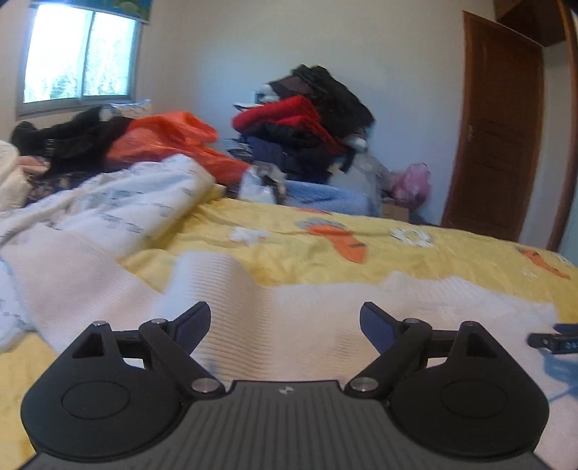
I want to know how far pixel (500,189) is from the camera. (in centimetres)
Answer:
I'd say 178.8 cm.
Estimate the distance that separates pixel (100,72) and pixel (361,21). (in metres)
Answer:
Straight line: 2.123 m.
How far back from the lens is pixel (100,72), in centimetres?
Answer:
Roughly 140.0 cm from the viewpoint.
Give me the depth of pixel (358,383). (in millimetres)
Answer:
The depth is 60 mm.
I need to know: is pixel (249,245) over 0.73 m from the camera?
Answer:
No
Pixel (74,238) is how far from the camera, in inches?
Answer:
Depth: 10.7 in.
